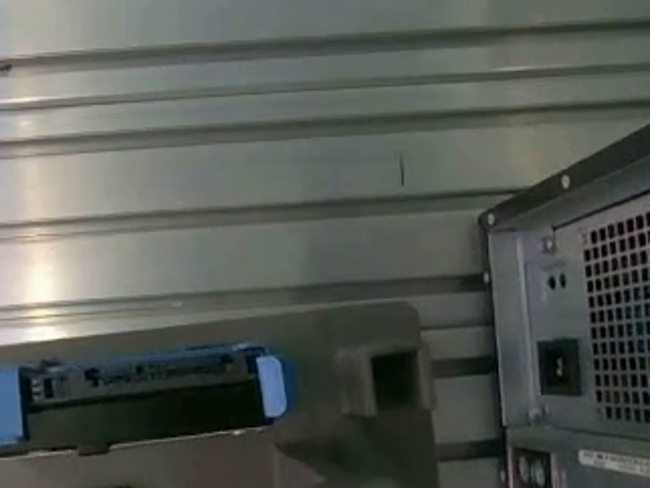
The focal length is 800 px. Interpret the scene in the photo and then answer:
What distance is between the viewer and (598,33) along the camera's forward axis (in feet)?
1.424

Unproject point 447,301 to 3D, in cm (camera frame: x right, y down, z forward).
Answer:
(5.7, 2.8, 39.7)

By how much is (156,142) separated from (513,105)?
17.5 cm

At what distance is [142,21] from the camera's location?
393mm

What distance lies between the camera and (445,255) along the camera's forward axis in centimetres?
40.1

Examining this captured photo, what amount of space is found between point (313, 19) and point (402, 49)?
4.6 cm

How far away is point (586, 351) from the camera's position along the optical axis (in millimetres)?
338

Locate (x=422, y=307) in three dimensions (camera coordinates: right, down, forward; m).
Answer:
(0.046, 0.031, 0.395)

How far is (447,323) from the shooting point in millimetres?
396

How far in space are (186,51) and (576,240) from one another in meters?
0.198

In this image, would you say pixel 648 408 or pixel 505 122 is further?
pixel 505 122

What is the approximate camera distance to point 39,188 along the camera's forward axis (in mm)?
371

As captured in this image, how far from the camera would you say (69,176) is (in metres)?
0.374

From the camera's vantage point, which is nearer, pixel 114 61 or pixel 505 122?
pixel 114 61

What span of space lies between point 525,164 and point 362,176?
3.17 inches

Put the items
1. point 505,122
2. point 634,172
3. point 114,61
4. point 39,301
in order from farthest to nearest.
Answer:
point 505,122, point 114,61, point 39,301, point 634,172

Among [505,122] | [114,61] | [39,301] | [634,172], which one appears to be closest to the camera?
[634,172]

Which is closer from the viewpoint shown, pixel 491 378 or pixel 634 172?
pixel 634 172

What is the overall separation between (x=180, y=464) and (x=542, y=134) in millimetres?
237

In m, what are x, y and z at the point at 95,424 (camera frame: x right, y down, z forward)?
(-0.062, 0.049, 0.210)

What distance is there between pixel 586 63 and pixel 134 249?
240 mm

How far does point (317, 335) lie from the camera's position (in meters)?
0.377

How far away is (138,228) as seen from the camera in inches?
14.84
